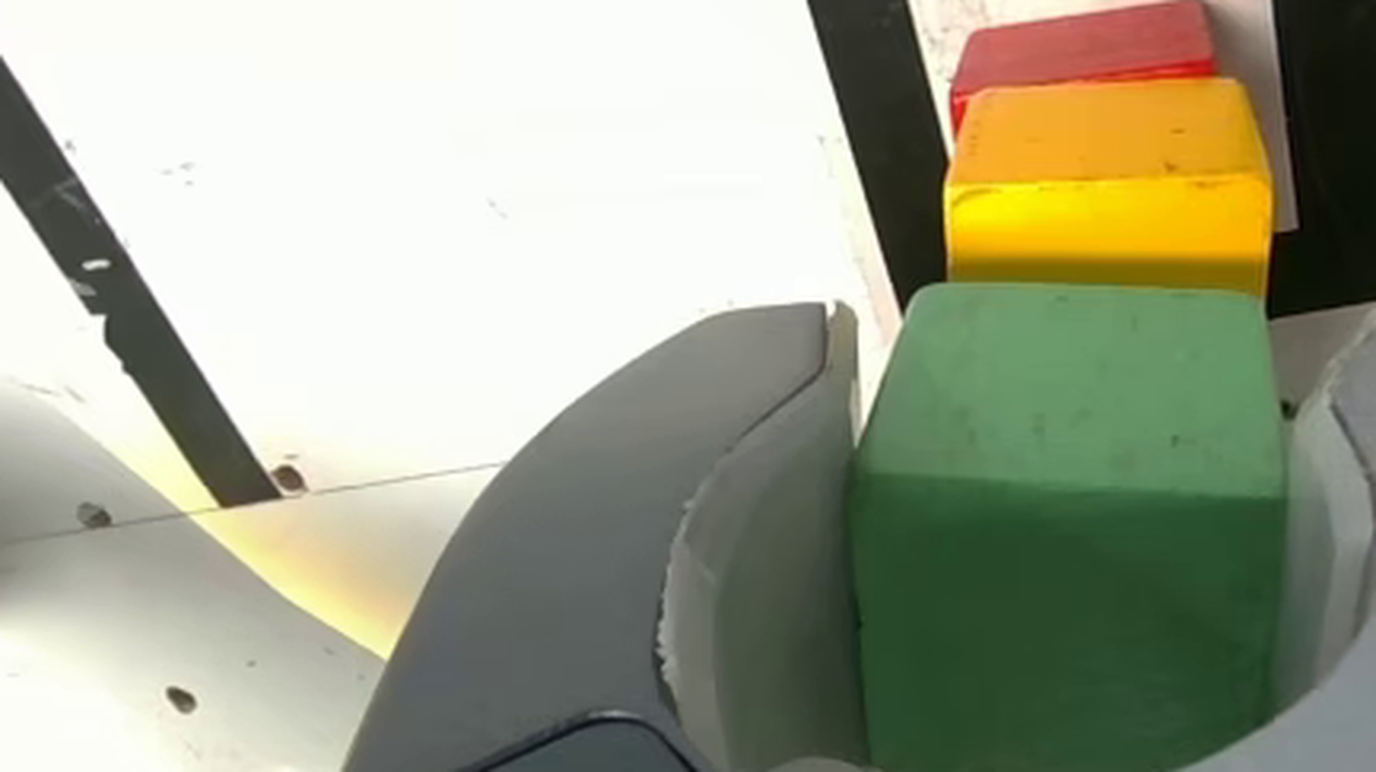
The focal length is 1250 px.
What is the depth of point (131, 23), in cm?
25.0
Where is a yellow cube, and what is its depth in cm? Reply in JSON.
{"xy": [1126, 182], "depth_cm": 15.2}
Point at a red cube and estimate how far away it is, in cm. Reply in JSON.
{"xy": [1161, 39], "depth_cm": 19.9}
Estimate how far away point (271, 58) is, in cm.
24.9
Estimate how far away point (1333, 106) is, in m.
0.221
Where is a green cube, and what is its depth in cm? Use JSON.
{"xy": [1155, 532], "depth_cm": 10.8}
